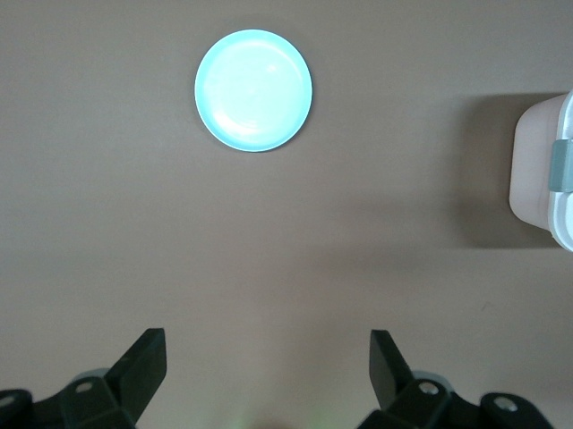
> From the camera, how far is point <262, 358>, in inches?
25.2 inches
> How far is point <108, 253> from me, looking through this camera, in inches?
24.1 inches
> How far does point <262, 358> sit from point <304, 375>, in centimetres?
8.5 centimetres
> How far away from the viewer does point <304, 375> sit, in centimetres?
64.5 centimetres
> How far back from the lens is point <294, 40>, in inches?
21.6 inches
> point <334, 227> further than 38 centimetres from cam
Yes
